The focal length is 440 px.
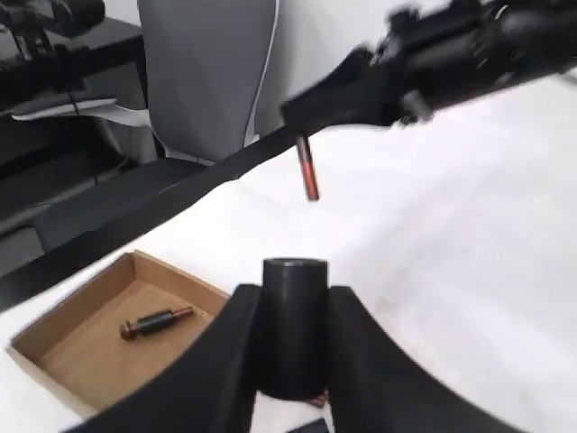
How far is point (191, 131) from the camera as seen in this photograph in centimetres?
115.5

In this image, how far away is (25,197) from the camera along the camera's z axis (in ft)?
6.262

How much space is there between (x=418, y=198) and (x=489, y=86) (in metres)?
0.405

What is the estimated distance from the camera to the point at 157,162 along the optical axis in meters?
1.325

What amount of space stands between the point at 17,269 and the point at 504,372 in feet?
1.832

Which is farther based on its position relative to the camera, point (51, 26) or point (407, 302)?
point (51, 26)

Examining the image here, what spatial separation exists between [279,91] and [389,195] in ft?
1.810

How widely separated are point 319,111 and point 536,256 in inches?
15.51

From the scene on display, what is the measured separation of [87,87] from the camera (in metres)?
1.260

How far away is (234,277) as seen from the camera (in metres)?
0.527

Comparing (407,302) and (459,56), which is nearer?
(459,56)

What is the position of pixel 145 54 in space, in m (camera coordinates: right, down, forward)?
(-0.377, -0.374, 1.175)

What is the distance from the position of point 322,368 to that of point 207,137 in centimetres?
104.5

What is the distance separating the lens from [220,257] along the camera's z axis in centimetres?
55.5

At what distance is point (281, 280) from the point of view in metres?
0.107

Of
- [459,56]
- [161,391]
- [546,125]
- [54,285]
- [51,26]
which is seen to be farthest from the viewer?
[51,26]

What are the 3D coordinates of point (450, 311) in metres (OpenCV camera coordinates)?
(0.170, 0.121, 0.474)

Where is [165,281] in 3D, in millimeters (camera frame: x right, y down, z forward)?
(-140, 96, 503)

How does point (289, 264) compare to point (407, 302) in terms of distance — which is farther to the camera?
point (407, 302)

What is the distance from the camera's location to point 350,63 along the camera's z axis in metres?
0.262

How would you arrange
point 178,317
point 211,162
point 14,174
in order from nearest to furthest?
point 178,317, point 211,162, point 14,174

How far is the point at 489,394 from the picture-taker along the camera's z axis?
0.399 meters

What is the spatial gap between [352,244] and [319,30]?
0.552 metres
